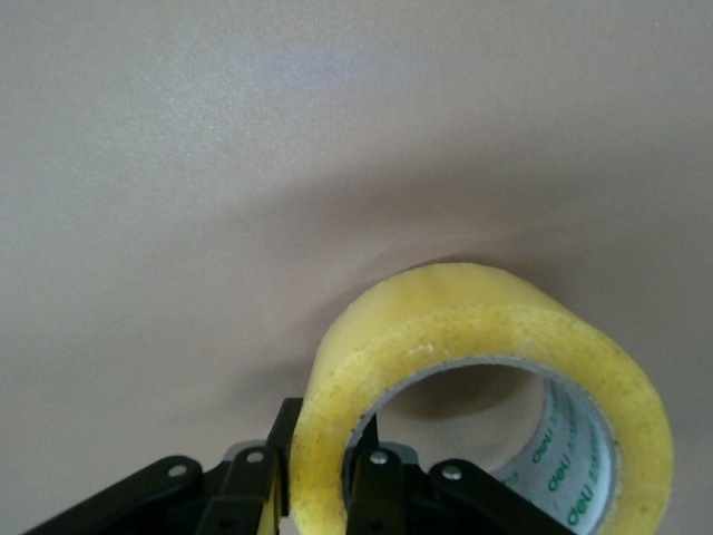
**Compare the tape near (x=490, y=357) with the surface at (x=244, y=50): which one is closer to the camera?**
the tape near (x=490, y=357)

